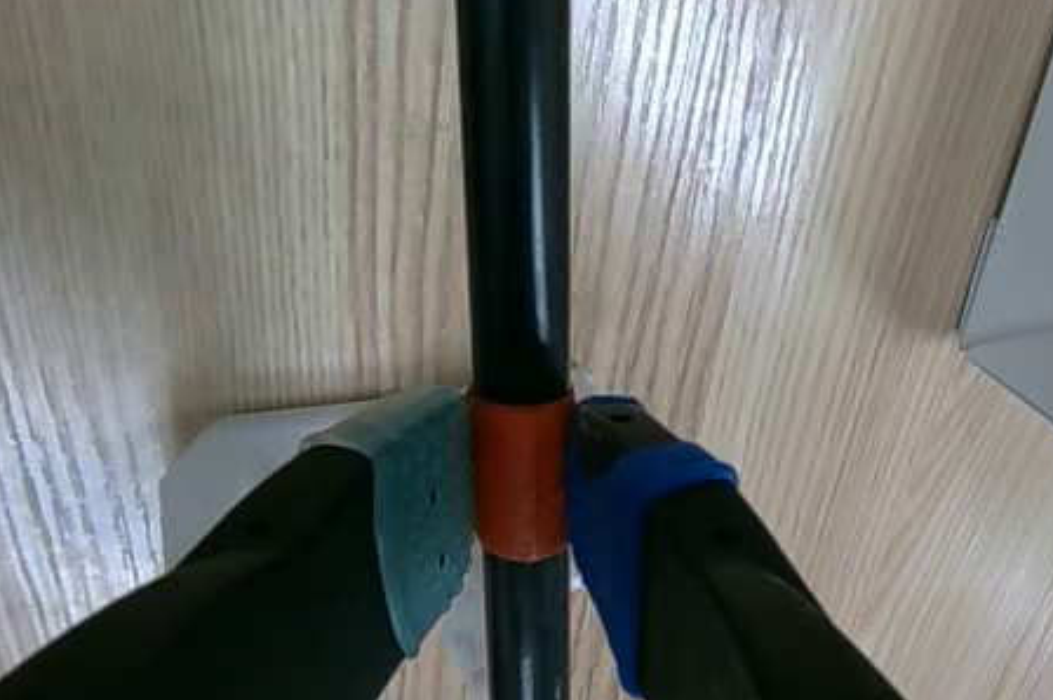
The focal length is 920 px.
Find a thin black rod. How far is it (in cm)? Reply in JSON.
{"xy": [515, 123], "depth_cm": 9.1}
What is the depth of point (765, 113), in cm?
18.0
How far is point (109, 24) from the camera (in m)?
0.13
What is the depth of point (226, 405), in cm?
17.4
